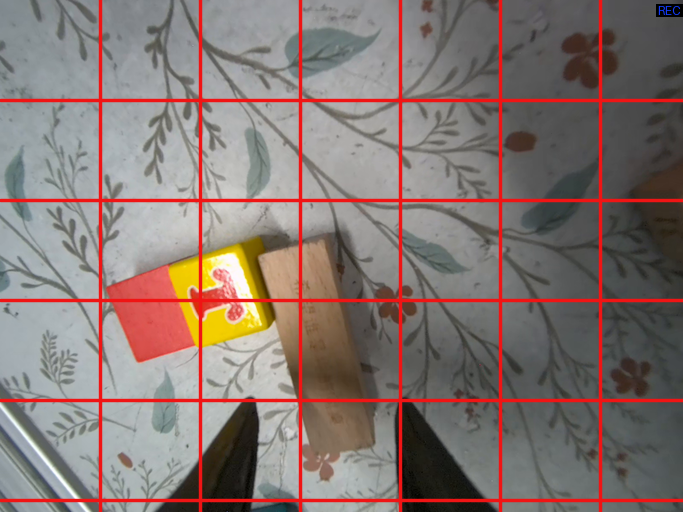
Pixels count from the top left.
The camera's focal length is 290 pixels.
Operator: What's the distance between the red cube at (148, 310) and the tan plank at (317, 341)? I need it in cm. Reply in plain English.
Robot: Roughly 6.4 centimeters in a straight line.
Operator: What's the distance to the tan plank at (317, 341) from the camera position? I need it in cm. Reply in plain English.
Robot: Maybe 10.3 centimeters.
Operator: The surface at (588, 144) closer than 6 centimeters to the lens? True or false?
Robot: false
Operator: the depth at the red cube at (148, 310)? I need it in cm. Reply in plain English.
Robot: Approximately 10.4 centimeters.
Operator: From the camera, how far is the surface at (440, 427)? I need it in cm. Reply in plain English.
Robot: 12.1 centimeters.
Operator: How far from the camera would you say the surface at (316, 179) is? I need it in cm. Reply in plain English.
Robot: That's 10.6 centimeters.
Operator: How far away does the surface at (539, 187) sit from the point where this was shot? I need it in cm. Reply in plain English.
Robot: It's roughly 10.2 centimeters from the lens.
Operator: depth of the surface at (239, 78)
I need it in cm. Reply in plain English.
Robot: Looks like 10.1 centimeters.
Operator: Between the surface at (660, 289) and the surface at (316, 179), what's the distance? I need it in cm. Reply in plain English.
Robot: That's roughly 12.5 centimeters.
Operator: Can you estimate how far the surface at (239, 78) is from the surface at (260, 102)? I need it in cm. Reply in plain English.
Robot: Looks like 1.1 centimeters.
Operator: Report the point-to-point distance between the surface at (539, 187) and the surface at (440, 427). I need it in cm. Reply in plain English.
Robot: About 9.4 centimeters, straight-line.
